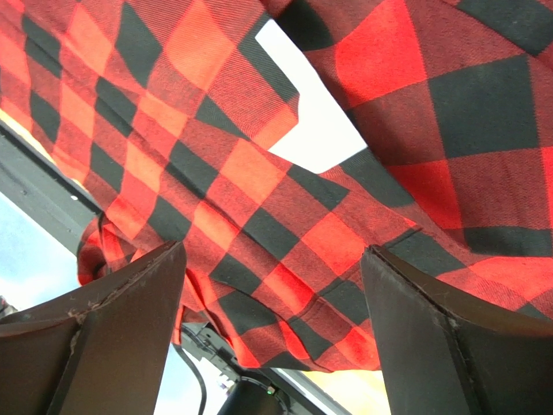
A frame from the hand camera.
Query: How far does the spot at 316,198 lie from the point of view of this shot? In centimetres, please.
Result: 25.3 cm.
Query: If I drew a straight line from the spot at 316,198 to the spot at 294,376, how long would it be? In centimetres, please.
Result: 23.9 cm.
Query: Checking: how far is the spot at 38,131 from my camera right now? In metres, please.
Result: 0.377 m.
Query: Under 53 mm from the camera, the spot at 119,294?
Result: No.
